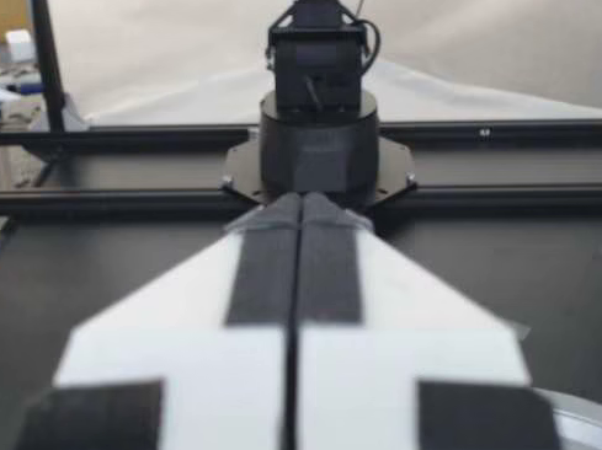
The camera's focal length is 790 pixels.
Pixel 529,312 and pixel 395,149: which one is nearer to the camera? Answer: Pixel 529,312.
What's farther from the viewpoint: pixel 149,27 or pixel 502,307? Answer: Pixel 149,27.
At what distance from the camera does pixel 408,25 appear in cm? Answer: 110 centimeters.
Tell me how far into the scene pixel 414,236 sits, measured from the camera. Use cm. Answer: 76 centimeters.
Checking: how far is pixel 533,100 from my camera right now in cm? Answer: 108 centimeters.
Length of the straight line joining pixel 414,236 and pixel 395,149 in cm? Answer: 15 centimeters.
